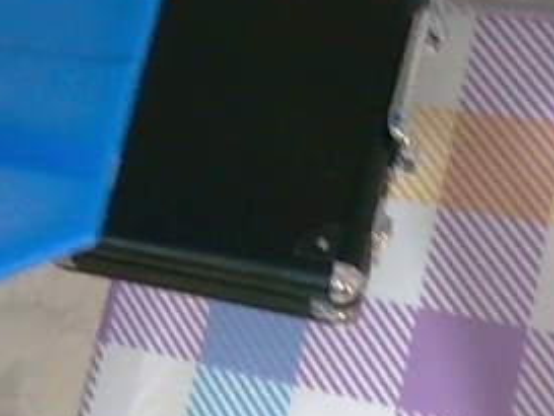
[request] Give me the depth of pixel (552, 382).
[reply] about 25.9 inches
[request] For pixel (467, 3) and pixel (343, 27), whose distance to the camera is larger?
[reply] pixel (467, 3)
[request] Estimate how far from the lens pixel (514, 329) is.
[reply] about 26.5 inches
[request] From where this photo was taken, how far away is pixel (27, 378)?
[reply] about 21.1 inches
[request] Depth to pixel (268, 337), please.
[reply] about 27.2 inches
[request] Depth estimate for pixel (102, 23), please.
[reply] about 13.7 inches
